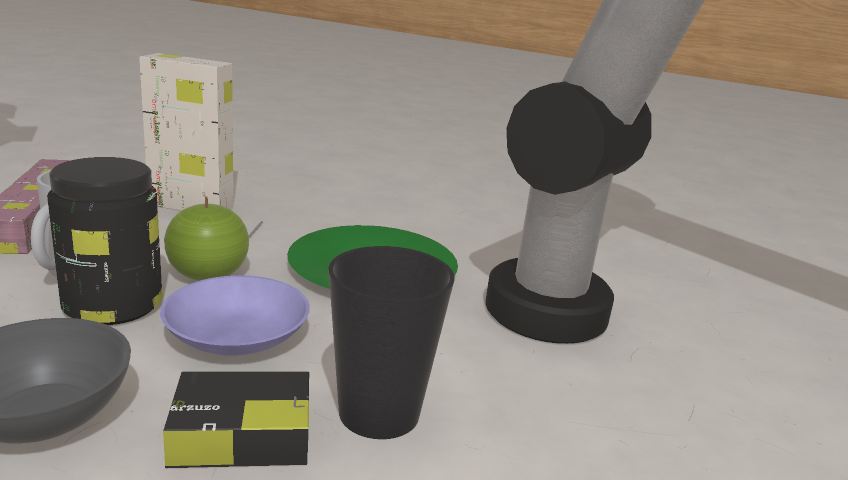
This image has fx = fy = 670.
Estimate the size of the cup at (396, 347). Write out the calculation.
Real size ≈ 13.0 cm
Opposite edges: (389, 246), (403, 434)
Size in pixels = √((403 - 389)² + (434 - 246)²) = 189 px
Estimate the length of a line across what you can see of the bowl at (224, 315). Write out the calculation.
Real size ≈ 11.5 cm
Opposite edges: (160, 315), (307, 315)
Size in pixels = 307 - 160 = 147 px
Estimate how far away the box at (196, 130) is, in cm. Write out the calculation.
Real size ≈ 9.9 cm
Opposite edges: (144, 132), (232, 130)
Size in pixels = √((232 - 144)² + (132 - 130)²) = 88 px
Depth = focal length × real size / size in pixels = 670 × 9.9 / 88 = 75.4 cm
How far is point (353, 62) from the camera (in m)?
2.010
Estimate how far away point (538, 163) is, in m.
0.563
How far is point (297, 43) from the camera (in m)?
2.276
